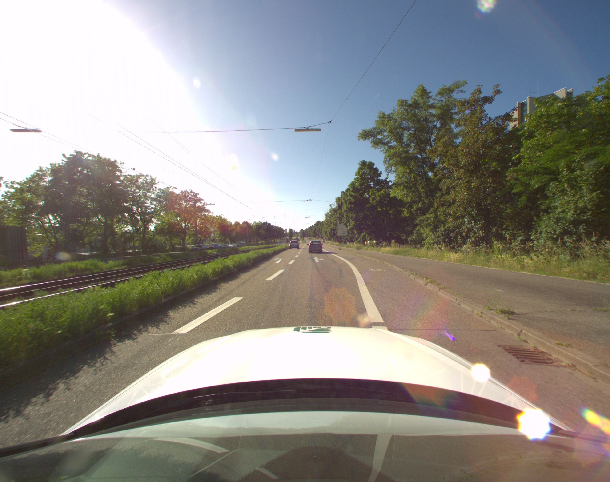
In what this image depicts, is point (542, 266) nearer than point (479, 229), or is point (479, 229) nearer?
point (542, 266)

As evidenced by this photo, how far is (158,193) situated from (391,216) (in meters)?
35.3

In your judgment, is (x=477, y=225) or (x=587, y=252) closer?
(x=587, y=252)

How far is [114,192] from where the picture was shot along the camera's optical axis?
1266 inches

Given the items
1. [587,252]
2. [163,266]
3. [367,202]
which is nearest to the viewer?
[587,252]

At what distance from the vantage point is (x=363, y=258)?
17.8m

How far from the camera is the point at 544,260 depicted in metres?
8.04

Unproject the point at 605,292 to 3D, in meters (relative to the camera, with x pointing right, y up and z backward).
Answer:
(6.69, -1.18, -5.15)

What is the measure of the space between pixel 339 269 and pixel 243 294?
6005 millimetres

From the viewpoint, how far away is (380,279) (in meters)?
8.68

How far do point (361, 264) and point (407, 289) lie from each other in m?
6.79

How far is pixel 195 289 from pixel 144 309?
2.06 meters

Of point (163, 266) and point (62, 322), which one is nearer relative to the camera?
point (62, 322)

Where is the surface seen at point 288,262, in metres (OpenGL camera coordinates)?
(-1.44, -1.56, -15.67)

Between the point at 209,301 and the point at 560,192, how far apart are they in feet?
46.4

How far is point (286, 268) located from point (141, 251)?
34.1 metres

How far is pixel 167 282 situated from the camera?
609 cm

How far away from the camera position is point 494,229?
466 inches

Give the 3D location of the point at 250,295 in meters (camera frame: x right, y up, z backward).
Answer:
(-1.68, -1.59, -6.56)

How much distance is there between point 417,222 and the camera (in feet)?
57.3

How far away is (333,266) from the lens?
13.1 meters

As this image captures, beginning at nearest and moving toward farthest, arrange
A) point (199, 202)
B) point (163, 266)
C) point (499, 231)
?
point (499, 231), point (163, 266), point (199, 202)

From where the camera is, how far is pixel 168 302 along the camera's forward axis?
18.3 feet
